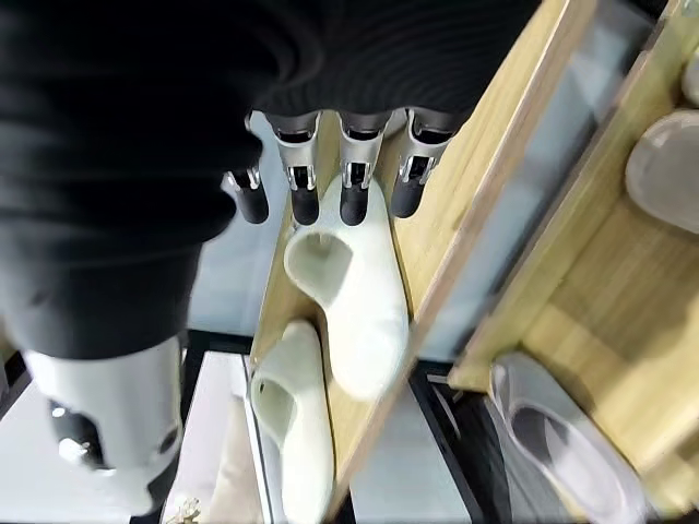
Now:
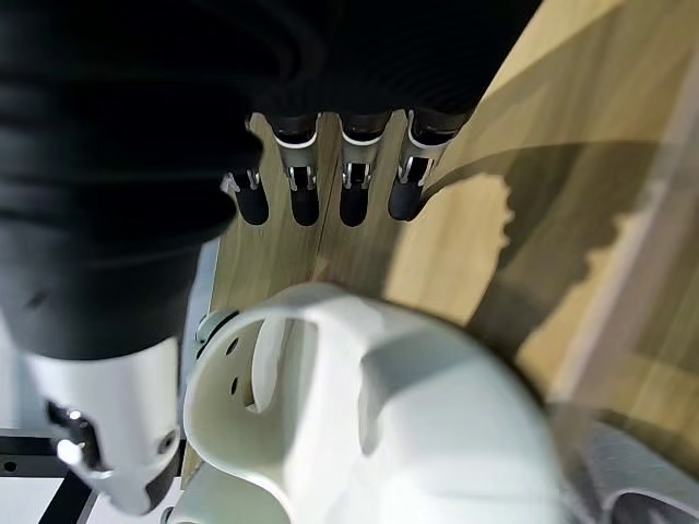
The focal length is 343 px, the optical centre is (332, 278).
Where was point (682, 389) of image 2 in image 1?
[588, 346]
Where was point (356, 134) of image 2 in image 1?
on the gripper
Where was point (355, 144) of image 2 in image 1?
on the gripper
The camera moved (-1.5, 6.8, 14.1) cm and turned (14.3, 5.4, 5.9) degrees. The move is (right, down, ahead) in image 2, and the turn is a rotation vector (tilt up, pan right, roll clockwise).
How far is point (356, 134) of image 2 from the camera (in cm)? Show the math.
Match in image 1: it moves with the camera, so can't triangulate
Estimated depth ≈ 11.7 cm
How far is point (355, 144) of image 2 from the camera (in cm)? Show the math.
Match in image 1: it moves with the camera, so can't triangulate
Estimated depth ≈ 12.2 cm
